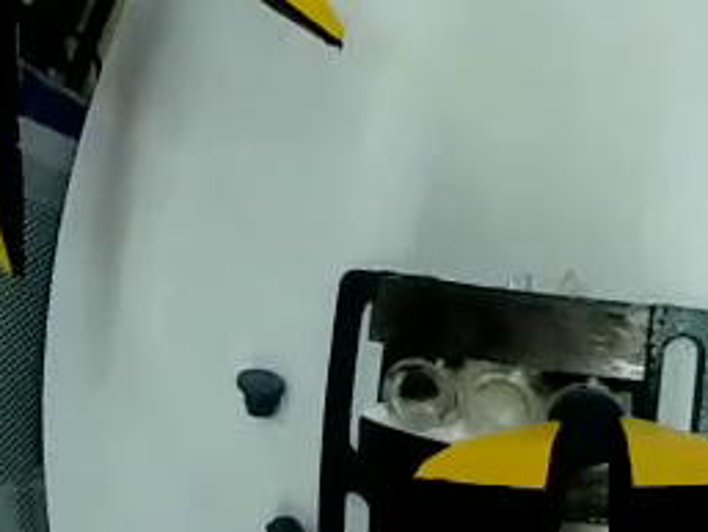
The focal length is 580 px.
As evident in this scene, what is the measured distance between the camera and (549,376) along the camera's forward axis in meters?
0.150

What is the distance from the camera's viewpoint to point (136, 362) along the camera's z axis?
26.6cm

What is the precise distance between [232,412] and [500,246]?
0.433 ft

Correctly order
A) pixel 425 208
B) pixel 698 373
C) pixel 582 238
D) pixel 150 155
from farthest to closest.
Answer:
pixel 150 155 → pixel 425 208 → pixel 582 238 → pixel 698 373

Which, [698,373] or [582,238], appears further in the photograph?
[582,238]

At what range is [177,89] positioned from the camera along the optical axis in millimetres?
277

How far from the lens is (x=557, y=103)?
0.660 ft

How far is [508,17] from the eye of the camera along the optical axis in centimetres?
21.3

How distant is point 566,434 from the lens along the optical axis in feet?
0.385

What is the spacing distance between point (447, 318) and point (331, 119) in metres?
0.109

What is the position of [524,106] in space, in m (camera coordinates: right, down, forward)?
(0.063, -0.060, 0.206)

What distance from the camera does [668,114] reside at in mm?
184

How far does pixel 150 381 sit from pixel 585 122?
222 millimetres

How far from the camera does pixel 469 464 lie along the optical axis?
0.096m

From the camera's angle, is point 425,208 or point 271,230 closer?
point 425,208

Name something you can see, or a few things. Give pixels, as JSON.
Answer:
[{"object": "dark vise", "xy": [365, 390]}]

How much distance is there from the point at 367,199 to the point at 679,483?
16.5 cm

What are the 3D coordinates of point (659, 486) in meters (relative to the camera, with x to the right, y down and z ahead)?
(0.045, 0.038, 0.081)
